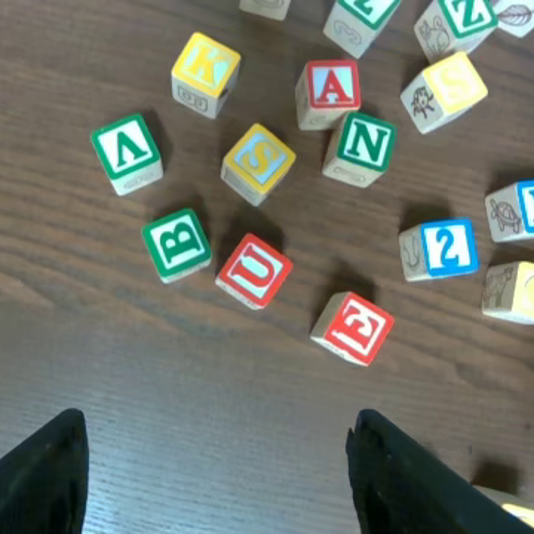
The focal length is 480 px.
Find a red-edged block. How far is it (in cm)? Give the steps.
Pixel: (258, 267)
Edge pixels: (237, 299), (271, 248)
Size in pixels = √((271 − 237)² + (299 − 248)²) = 61 px
Actual size ≈ 3.2 cm
Depth = focal length × actual size ÷ size in pixels = 480 × 3.2 ÷ 61 = 25.2 cm
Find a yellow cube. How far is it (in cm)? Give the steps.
Pixel: (528, 288)
Edge pixels: (520, 323), (532, 263)
Size in pixels = √((532 − 520)² + (323 − 263)²) = 61 px
Actual size ≈ 3.4 cm
Depth = focal length × actual size ÷ size in pixels = 480 × 3.4 ÷ 61 = 26.8 cm
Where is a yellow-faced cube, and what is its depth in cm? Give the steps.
Pixel: (205, 71)
Edge pixels: (188, 105), (220, 45)
Size in pixels = √((220 − 188)² + (105 − 45)²) = 68 px
Actual size ≈ 3.8 cm
Depth = focal length × actual size ÷ size in pixels = 480 × 3.8 ÷ 68 = 26.8 cm
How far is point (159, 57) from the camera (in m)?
0.299
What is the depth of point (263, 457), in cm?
27.4
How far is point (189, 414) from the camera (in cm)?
27.4
